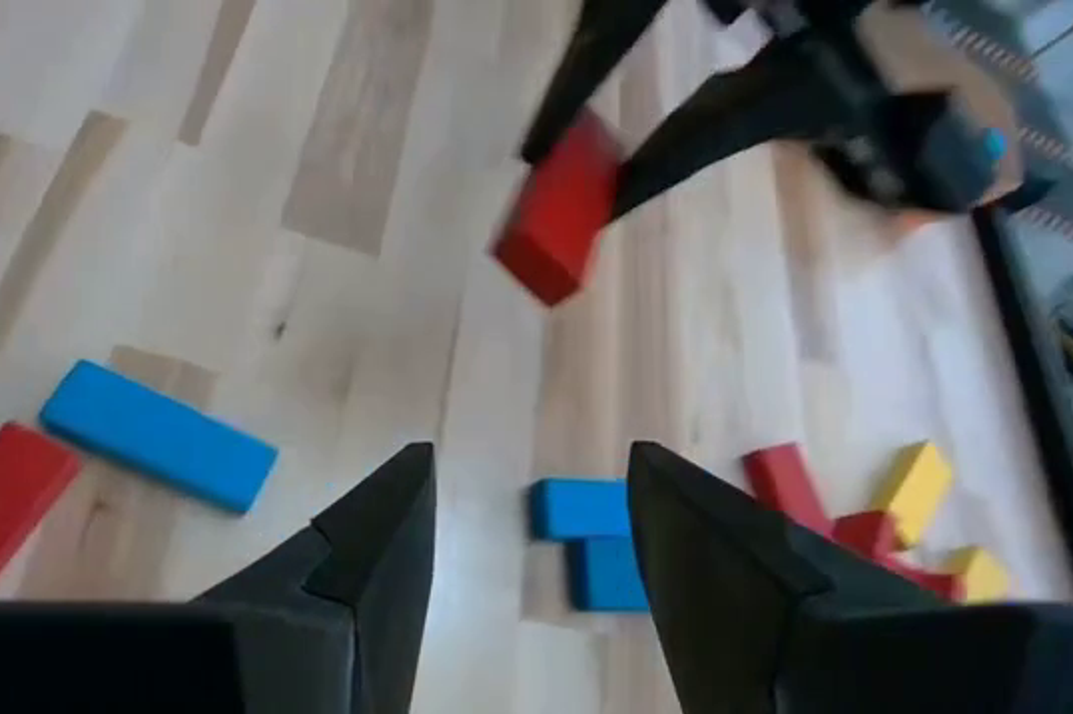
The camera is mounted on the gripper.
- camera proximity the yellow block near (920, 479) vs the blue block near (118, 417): the blue block
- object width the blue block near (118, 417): 2.6 centimeters
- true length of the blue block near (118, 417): 7.4 centimeters
